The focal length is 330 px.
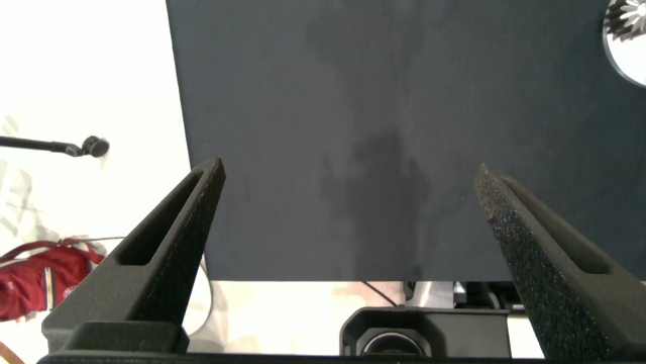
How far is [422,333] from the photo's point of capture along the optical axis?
469 millimetres

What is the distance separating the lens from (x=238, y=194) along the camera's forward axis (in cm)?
45.1

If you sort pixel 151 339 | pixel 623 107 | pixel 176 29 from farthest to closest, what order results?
pixel 176 29 → pixel 623 107 → pixel 151 339

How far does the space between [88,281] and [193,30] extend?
0.433 metres

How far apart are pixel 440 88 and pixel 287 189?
0.229 m

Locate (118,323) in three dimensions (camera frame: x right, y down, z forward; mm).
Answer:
(-41, 29, 65)

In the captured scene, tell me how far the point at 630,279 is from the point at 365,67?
0.361 metres

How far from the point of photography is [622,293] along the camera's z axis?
0.073 metres

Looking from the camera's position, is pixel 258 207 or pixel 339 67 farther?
pixel 258 207

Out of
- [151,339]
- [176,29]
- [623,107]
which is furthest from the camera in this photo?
[176,29]

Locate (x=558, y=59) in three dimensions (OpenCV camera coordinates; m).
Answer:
(0.266, -0.138, 0.366)

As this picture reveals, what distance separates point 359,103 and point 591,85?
260 mm

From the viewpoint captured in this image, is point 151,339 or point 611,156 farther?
point 611,156

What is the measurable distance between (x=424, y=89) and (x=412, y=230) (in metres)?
0.175

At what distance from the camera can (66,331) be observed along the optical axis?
65mm

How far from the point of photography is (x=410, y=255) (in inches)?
16.77

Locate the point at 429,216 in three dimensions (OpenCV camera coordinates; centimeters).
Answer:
(13.5, 4.5, 41.5)

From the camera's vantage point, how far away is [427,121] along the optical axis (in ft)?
1.303

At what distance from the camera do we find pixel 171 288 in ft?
0.262

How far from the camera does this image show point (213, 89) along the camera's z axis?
17.07 inches

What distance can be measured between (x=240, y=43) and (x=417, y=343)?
463 millimetres

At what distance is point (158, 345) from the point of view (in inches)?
2.49

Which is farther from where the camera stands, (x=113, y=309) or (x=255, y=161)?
(x=255, y=161)
